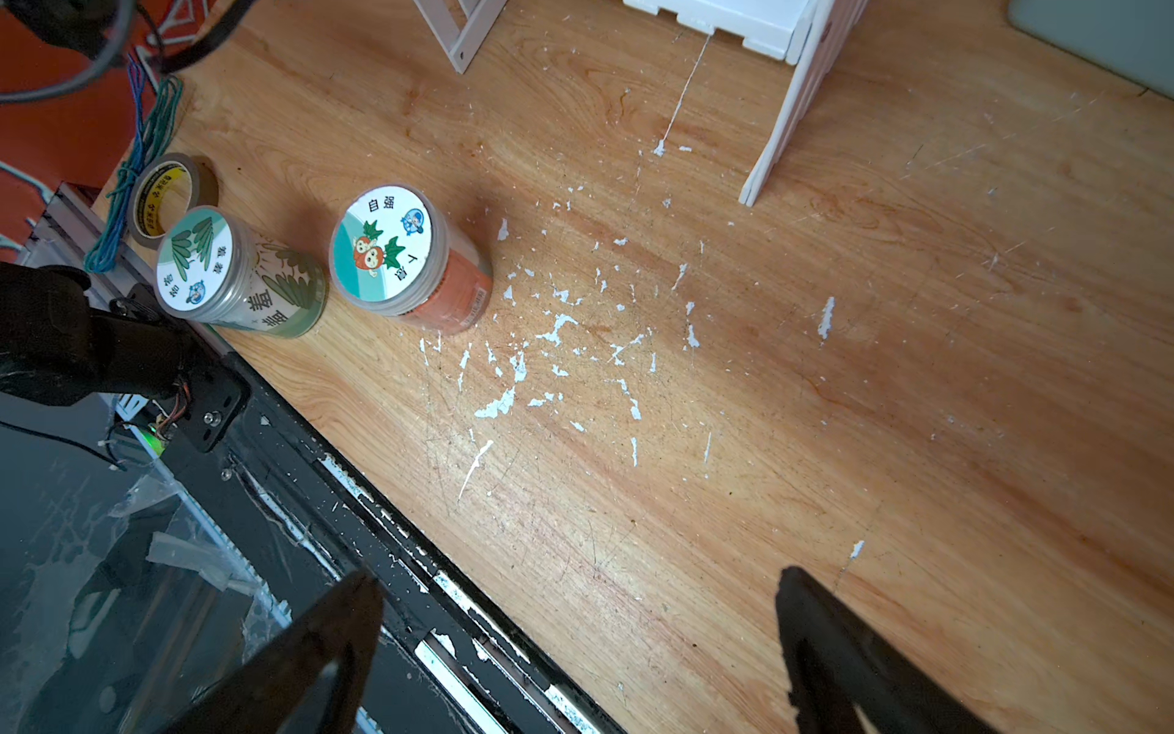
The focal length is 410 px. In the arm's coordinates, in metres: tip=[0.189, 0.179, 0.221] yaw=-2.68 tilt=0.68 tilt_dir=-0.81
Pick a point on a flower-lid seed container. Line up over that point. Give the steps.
Flower-lid seed container: pixel (230, 279)
Where the gripper would land: (642, 489)
Error right in the picture: about -0.294 m
Error up in the picture: about 0.137 m
Picture right, in the arm's axes = (cos(yaw), sin(yaw)) = (cos(-2.68), sin(-2.68)) = (-0.895, -0.445)
Picture up, in the arm's axes = (-sin(yaw), cos(yaw)) = (0.445, -0.895)
Move = error right * picture right + error up * picture up = -0.294 * (-0.895, -0.445) + 0.137 * (0.445, -0.895) = (0.324, 0.008) m
Target = tip + move = (0.189, 0.179) + (0.324, 0.008) = (0.513, 0.187) m
Distance to move = sqrt(0.324^2 + 0.008^2) = 0.324 m
Already lined up (within 0.02 m)? 0.324 >= 0.02, so no
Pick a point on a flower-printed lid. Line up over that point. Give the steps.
Flower-printed lid: pixel (385, 227)
Where the gripper would land: (642, 489)
Error right in the picture: about -0.160 m
Error up in the picture: about 0.160 m
Picture right, in the arm's axes = (cos(yaw), sin(yaw)) = (cos(-2.68), sin(-2.68)) = (-0.895, -0.445)
Picture up, in the arm's axes = (-sin(yaw), cos(yaw)) = (0.445, -0.895)
Move = error right * picture right + error up * picture up = -0.160 * (-0.895, -0.445) + 0.160 * (0.445, -0.895) = (0.214, -0.072) m
Target = tip + move = (0.189, 0.179) + (0.214, -0.072) = (0.403, 0.107) m
Distance to move = sqrt(0.214^2 + (-0.072)^2) = 0.226 m
Already lined up (within 0.02 m)? 0.226 >= 0.02, so no
